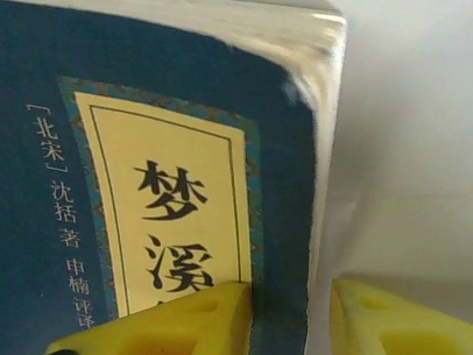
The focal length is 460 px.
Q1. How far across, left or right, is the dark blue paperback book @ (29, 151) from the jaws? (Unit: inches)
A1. 2 left

